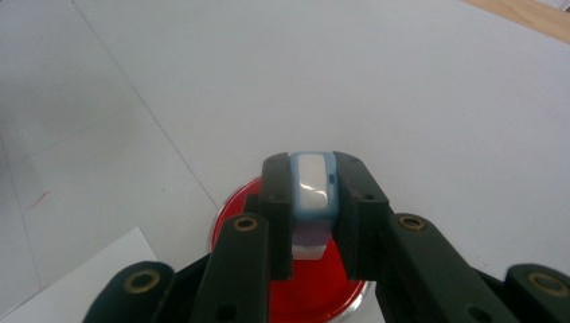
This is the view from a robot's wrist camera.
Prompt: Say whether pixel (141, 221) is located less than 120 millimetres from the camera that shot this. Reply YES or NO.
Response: NO

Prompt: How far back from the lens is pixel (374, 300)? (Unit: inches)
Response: approx. 5.3 inches

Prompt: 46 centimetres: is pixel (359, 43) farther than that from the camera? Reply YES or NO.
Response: NO

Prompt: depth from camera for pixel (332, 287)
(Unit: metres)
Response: approx. 0.127 metres

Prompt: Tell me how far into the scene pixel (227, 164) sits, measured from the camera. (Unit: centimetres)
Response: approx. 18.2 centimetres

